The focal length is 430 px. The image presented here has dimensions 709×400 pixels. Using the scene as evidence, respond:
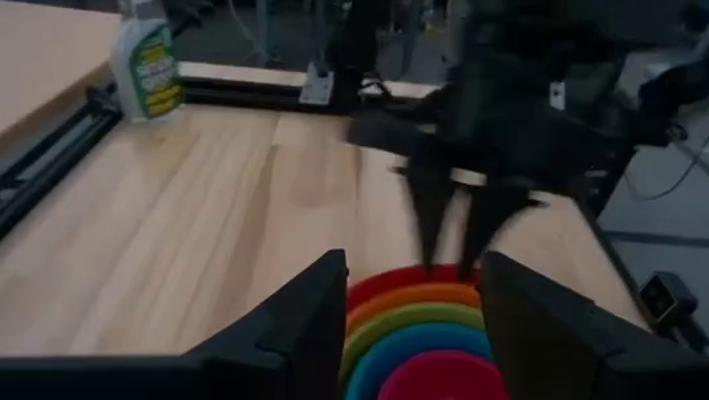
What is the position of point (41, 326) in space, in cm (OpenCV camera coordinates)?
(-29.0, 11.7, 41.7)

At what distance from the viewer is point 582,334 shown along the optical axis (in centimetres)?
6.3

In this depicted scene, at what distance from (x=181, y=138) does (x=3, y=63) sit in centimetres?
34.7

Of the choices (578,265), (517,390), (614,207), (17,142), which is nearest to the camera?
(517,390)

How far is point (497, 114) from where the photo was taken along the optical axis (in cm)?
25.4

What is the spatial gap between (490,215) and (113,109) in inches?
25.43

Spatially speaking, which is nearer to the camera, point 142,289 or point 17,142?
point 142,289

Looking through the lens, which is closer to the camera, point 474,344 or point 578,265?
point 474,344

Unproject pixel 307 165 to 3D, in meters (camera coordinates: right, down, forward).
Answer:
(-0.071, -0.053, 0.666)

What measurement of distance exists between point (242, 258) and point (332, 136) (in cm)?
31.1

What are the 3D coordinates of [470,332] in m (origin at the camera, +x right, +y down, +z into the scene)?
(0.093, 0.106, 0.338)

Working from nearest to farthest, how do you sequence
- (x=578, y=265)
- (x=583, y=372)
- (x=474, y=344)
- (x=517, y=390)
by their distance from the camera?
(x=583, y=372)
(x=517, y=390)
(x=474, y=344)
(x=578, y=265)

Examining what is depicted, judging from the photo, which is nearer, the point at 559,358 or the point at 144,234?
the point at 559,358

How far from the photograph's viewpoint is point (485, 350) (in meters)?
0.337

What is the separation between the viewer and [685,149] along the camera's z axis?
9.740 feet

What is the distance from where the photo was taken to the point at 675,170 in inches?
106.62

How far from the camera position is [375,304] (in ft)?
1.108

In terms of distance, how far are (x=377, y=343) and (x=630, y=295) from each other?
0.360 metres

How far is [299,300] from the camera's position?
75 mm

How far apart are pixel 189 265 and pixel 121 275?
6.7cm

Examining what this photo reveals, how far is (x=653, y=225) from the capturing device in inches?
87.03

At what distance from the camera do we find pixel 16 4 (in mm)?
995
